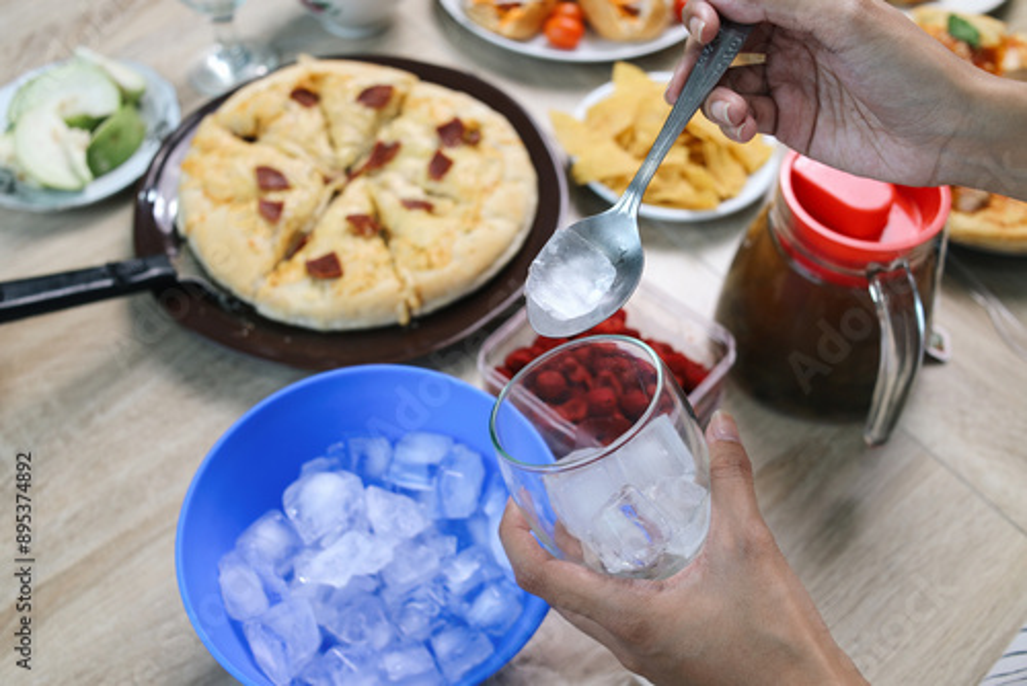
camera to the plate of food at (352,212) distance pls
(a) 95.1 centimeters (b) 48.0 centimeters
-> a
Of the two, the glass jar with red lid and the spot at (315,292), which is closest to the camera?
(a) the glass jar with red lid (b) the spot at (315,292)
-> a
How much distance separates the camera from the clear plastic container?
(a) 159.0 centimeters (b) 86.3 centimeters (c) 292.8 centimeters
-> b
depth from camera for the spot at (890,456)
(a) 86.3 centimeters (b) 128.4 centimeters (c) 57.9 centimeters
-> a
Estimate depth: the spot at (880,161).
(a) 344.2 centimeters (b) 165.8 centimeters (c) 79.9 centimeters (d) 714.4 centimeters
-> c
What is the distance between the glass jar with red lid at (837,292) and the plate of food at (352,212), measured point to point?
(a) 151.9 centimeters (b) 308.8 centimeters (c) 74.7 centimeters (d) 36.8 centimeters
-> d
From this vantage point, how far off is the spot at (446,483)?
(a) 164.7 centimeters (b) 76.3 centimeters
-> b
